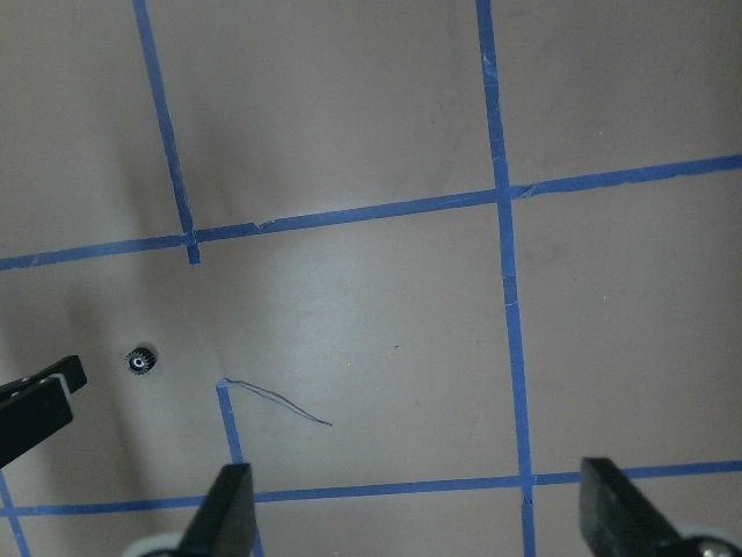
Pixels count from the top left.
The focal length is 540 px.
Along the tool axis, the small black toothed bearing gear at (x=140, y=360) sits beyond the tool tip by 29.1 centimeters.
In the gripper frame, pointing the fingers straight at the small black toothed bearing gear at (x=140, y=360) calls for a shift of 20.9 centimeters to the left and 4.4 centimeters down.
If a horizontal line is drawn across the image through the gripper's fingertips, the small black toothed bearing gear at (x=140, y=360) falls above it.
